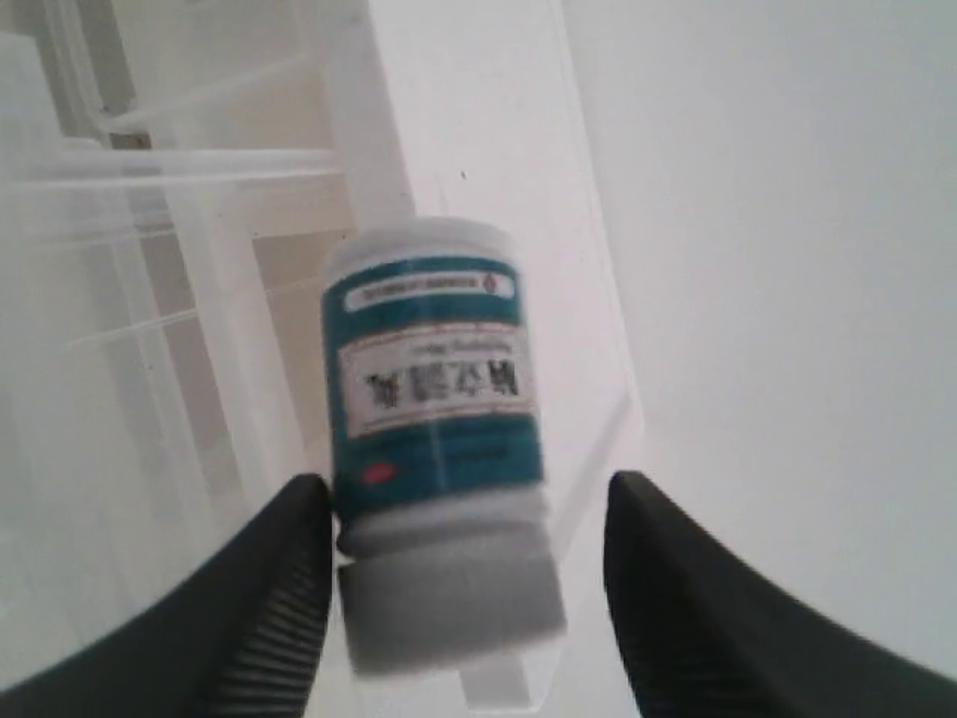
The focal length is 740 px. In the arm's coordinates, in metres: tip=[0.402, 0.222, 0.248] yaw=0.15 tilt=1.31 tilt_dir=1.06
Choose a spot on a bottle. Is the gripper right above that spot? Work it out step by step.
Bottle: at (435, 458)
Where the gripper would land: (472, 524)
Offset right in the image ~ -0.016 m
Offset up in the image ~ 0.006 m
Image right, in the arm's axes = (cos(yaw), sin(yaw)) = (cos(0.15), sin(0.15)) = (0.989, 0.149)
Image up, in the arm's axes = (-sin(yaw), cos(yaw)) = (-0.149, 0.989)
Move = offset right * image right + offset up * image up = -0.016 * (0.989, 0.149) + 0.006 * (-0.149, 0.989) = (-0.017, 0.004) m
Goal = tip + move = (0.402, 0.222) + (-0.017, 0.004) = (0.385, 0.226) m
Distance to move = sqrt((-0.017)**2 + 0.004**2) = 0.017 m
Lined up (within 0.02 m)? 0.017 < 0.02, so yes
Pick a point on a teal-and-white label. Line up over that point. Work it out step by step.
Teal-and-white label: at (432, 373)
Where the gripper would land: (472, 524)
Offset right in the image ~ -0.021 m
Offset up in the image ~ 0.017 m
Image right, in the arm's axes = (cos(yaw), sin(yaw)) = (cos(0.15), sin(0.15)) = (0.989, 0.149)
Image up, in the arm's axes = (-sin(yaw), cos(yaw)) = (-0.149, 0.989)
Move = offset right * image right + offset up * image up = -0.021 * (0.989, 0.149) + 0.017 * (-0.149, 0.989) = (-0.023, 0.014) m
Goal = tip + move = (0.402, 0.222) + (-0.023, 0.014) = (0.379, 0.236) m
Distance to move = sqrt((-0.023)**2 + 0.014**2) = 0.027 m
Lined up before moving (within 0.02 m)? 0.027 >= 0.02, so no
